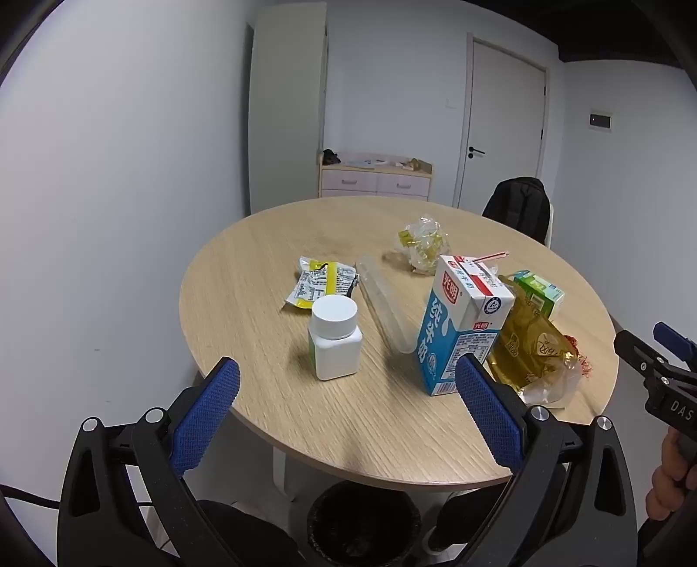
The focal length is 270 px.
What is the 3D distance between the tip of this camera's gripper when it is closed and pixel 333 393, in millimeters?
105

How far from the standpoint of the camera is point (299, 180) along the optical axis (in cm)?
137.6

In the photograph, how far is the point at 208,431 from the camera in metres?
0.073

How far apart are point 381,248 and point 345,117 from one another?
1947 millimetres

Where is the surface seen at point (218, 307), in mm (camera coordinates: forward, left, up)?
(311, 160, -26)

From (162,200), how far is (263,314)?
0.694 m

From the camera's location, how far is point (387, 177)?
68.79 inches

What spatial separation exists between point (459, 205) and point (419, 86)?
117.9cm

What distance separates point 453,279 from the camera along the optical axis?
188mm

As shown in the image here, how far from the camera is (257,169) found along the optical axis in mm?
1326

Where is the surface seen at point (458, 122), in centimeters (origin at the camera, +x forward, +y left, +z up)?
(191.6, -99.9, 146.7)

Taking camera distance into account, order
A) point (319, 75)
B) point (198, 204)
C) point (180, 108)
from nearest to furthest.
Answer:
point (180, 108), point (198, 204), point (319, 75)

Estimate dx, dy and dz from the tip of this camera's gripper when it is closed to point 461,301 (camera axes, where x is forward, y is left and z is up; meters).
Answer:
(0.044, -0.081, 0.025)

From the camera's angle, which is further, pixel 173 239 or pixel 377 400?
pixel 173 239

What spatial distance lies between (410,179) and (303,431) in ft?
6.094

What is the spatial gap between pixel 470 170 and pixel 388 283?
92.34 inches

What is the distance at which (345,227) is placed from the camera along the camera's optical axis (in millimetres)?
567

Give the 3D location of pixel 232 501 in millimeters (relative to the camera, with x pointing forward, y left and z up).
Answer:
(610, 374, -704)

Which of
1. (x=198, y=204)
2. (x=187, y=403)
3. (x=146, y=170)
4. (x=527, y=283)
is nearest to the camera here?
(x=187, y=403)

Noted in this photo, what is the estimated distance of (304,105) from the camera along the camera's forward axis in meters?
1.151

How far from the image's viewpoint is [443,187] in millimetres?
2240

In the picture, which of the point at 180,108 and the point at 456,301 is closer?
the point at 456,301

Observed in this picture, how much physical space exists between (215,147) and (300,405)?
1.209 metres

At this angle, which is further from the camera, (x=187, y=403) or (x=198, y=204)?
(x=198, y=204)

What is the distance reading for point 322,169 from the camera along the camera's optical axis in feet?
5.614

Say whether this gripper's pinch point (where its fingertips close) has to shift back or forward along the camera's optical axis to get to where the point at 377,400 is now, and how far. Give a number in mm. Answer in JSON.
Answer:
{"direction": "forward", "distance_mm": 83}

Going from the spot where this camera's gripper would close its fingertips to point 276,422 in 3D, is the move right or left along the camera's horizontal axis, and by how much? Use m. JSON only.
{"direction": "left", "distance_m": 0.055}
